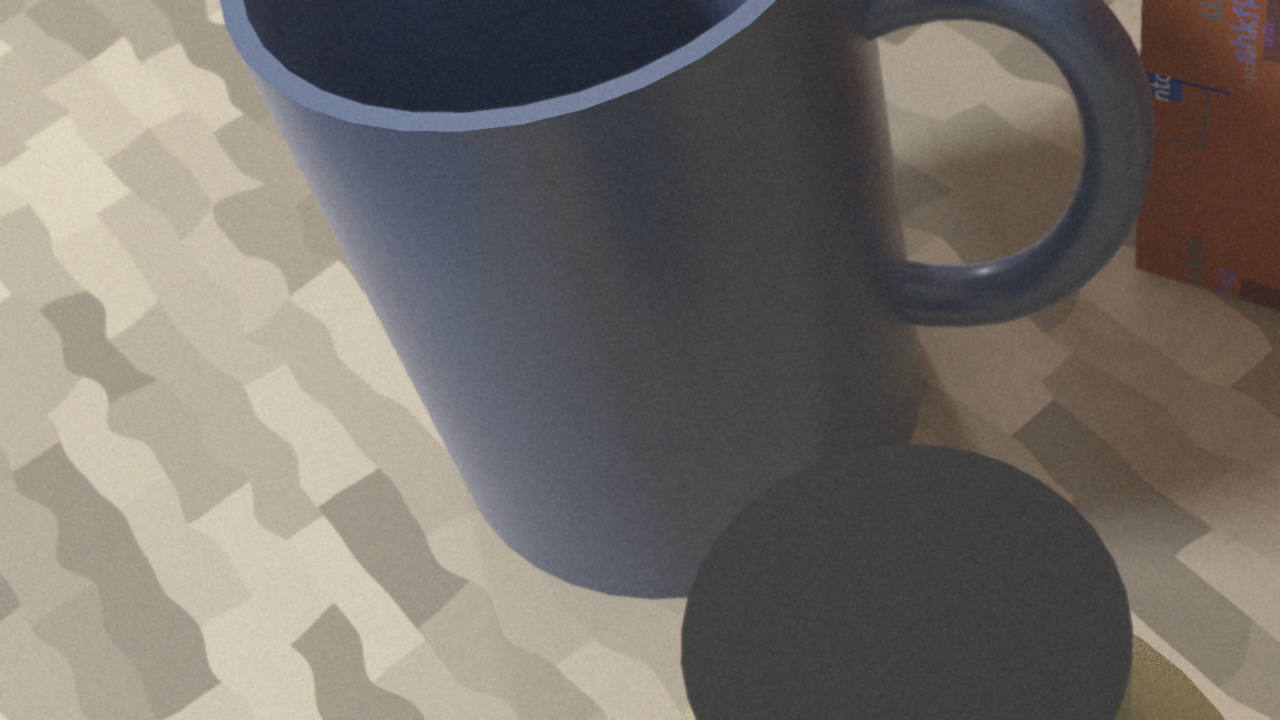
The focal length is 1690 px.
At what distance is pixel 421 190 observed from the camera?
20.3 cm

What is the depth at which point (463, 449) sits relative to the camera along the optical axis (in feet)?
0.859

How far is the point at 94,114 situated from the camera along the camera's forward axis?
38.3 centimetres

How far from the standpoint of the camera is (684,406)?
23.4cm

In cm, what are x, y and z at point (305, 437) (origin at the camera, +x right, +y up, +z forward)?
(-6.2, -1.4, 31.1)

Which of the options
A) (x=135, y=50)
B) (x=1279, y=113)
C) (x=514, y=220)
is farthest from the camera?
(x=135, y=50)

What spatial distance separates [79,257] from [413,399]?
0.092 metres

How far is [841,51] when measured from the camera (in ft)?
0.696

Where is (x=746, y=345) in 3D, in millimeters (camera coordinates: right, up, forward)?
(14, 2, 229)

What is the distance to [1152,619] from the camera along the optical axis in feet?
0.832

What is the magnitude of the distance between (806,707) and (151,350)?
0.248 m

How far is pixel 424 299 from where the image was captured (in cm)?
22.4

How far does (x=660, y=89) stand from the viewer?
0.192m

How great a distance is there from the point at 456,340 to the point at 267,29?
0.160 feet

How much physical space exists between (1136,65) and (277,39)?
0.115m

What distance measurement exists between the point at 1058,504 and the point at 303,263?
0.803ft

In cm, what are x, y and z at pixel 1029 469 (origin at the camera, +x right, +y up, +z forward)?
(6.3, -1.8, 27.4)

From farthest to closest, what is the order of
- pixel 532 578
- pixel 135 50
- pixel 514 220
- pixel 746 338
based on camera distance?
1. pixel 135 50
2. pixel 532 578
3. pixel 746 338
4. pixel 514 220

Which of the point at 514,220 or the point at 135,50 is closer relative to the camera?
the point at 514,220

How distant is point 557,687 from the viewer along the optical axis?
0.268 meters

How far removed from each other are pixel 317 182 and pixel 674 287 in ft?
0.158

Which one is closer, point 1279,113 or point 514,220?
point 514,220
